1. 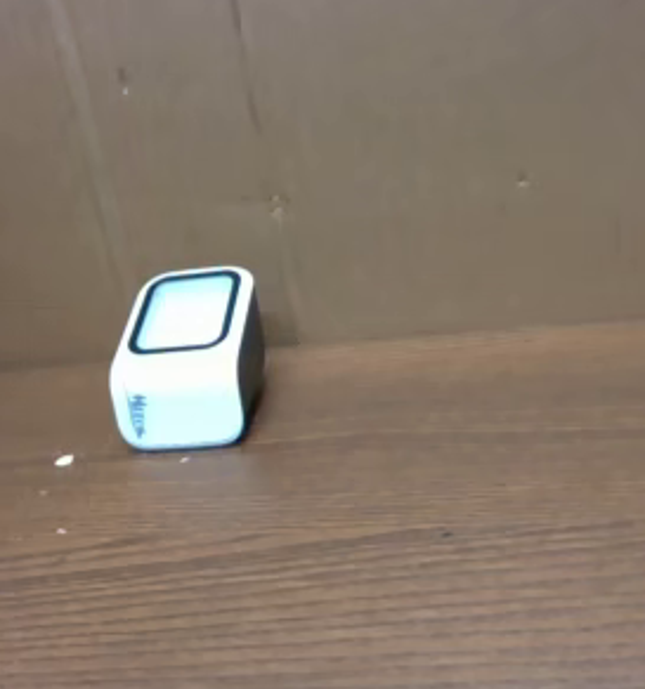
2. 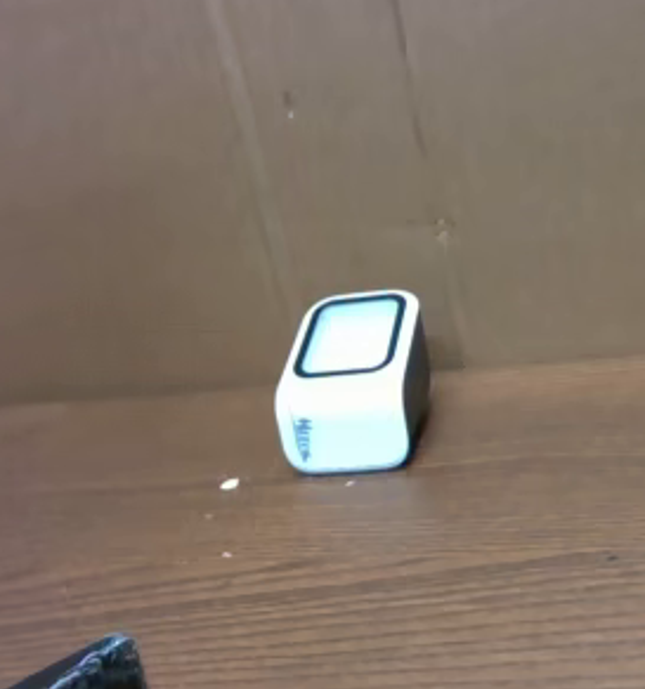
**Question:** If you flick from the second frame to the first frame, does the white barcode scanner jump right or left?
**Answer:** left

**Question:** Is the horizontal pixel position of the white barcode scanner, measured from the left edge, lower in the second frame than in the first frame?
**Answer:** no

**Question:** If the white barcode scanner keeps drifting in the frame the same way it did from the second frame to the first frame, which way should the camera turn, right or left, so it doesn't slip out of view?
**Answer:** left

